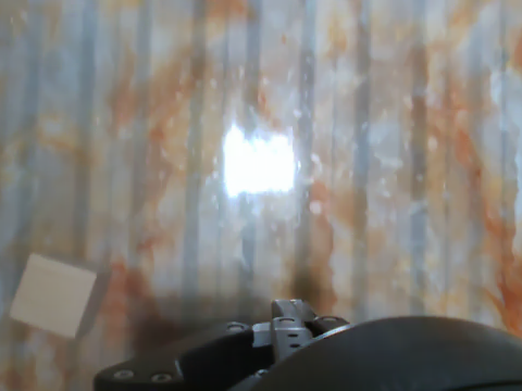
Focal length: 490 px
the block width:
6.0 cm
